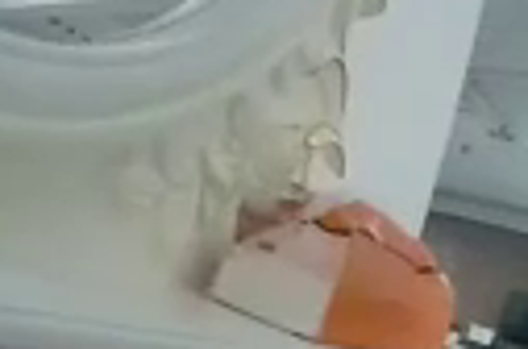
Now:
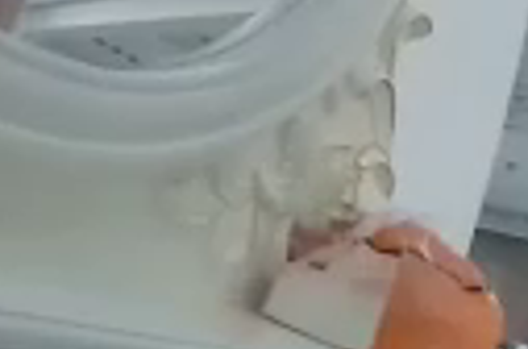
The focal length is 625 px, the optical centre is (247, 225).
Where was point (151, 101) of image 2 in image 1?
[96, 79]
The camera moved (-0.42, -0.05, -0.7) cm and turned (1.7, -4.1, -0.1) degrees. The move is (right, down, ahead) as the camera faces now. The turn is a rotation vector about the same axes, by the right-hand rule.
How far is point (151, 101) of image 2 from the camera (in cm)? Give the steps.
Match in image 1: (96, 79)
Lens distortion: small
Corrected for the turn = (96, 79) rotated by (-1.7, 4.1, 0.1) degrees = (144, 100)
Shift in x = 144 − 151 = -7 px, too small to triangulate
Estimated depth ≈ 32.0 cm
